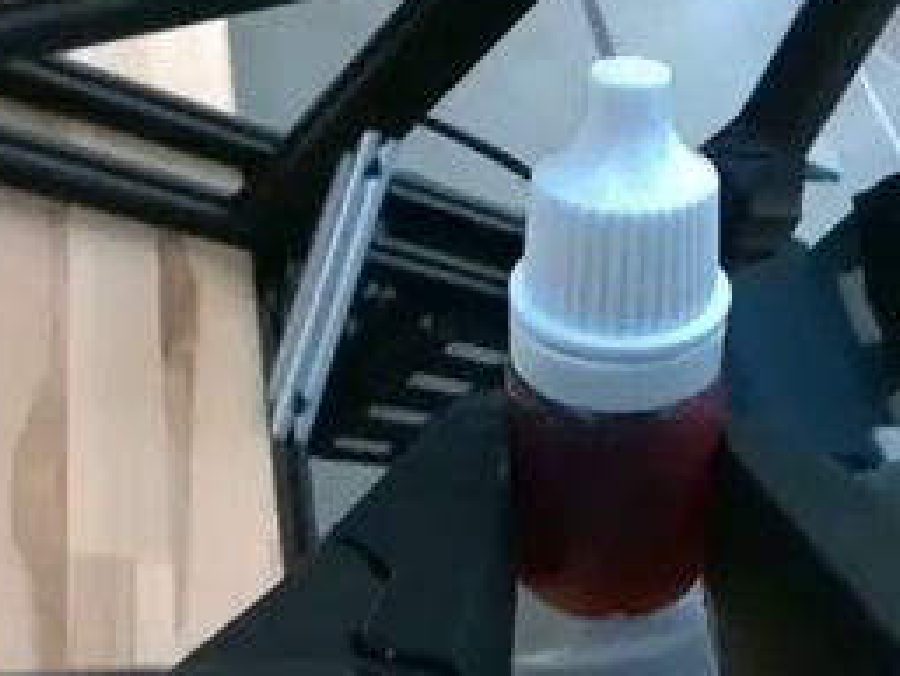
(1) What does the small red bottle at 621,295 measure lengthwise?
Options: 1.9 inches | 3.0 inches
Solution: 1.9 inches
(2) Width across the small red bottle at 621,295, please.
Options: 1.4 inches | 0.7 inches | 3.0 inches | 6.6 inches
Solution: 0.7 inches
